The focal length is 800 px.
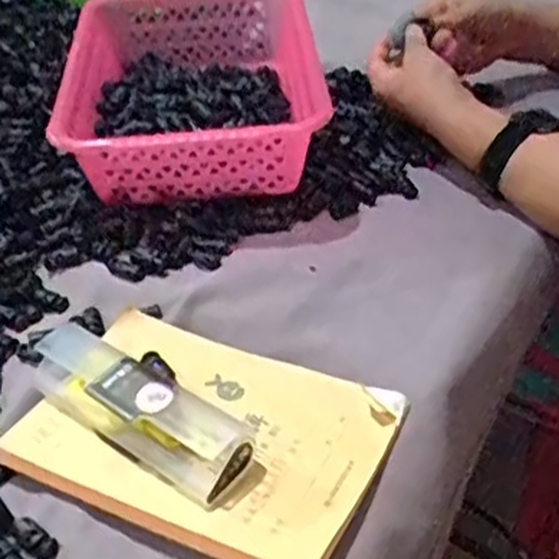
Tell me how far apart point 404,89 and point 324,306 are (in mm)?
261

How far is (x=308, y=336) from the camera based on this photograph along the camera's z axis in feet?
1.752

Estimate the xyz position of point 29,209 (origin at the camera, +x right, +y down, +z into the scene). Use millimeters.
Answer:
(-196, -55, 624)

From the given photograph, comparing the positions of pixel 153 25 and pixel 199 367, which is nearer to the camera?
pixel 199 367

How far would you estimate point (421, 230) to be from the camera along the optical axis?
0.620m

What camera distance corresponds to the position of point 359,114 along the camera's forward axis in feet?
2.456

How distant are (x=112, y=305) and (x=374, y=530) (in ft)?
0.833

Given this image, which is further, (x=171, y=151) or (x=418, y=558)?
(x=171, y=151)

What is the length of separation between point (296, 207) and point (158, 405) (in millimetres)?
255

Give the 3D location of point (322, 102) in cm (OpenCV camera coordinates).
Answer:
(3.3, -13.6, 62.2)

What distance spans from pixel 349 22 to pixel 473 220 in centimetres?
58.7

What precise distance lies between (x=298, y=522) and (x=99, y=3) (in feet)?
1.872

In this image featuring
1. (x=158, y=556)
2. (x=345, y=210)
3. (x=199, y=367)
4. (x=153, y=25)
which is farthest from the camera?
(x=153, y=25)

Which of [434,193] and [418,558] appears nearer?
[418,558]

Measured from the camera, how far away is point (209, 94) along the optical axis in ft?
2.243

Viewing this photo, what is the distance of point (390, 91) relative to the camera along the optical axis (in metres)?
0.732

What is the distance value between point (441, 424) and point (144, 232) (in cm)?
26.5

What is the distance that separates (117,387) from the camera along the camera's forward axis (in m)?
0.458

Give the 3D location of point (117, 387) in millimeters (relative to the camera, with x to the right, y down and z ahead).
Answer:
(-94, 62, 458)

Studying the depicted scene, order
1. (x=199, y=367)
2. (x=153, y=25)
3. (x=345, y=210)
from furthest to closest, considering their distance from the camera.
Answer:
(x=153, y=25) → (x=345, y=210) → (x=199, y=367)

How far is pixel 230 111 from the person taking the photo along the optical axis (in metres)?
0.667

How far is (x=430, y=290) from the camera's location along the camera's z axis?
0.564 metres

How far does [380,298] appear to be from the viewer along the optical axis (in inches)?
21.98
